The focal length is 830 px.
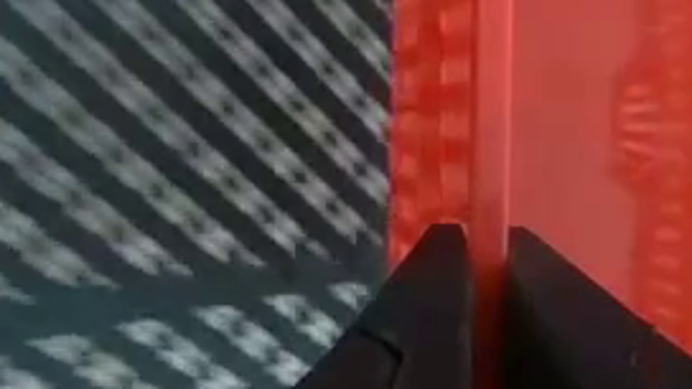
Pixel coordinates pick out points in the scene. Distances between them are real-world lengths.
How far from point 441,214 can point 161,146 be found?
20.9 centimetres

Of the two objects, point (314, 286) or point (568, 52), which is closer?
point (568, 52)

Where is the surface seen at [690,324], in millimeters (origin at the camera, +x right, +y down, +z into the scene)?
(80, 30, 189)

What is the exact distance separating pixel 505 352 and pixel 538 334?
0.014 metres

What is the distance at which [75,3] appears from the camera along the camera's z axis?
286mm

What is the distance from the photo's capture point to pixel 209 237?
0.321 m

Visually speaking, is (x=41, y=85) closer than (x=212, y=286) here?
Yes

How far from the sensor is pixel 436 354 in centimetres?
7.1

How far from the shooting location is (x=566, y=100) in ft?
0.578

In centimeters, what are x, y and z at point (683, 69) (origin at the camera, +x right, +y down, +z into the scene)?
(7.8, -2.9, 18.4)

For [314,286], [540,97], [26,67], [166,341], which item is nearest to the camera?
[540,97]

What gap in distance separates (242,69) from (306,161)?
0.149ft

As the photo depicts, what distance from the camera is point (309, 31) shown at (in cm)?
32.8

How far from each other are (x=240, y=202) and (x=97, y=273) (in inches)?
2.26

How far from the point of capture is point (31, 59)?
283 mm

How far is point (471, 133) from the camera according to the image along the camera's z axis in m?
0.096

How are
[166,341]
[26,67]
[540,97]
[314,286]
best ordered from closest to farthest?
[540,97], [26,67], [166,341], [314,286]

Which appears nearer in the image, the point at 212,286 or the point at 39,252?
the point at 39,252

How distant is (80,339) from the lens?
0.304 metres

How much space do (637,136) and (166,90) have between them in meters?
0.182

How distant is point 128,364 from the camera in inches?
12.34

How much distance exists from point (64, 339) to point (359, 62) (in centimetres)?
15.3

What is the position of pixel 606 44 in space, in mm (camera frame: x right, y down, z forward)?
(58, -33, 178)
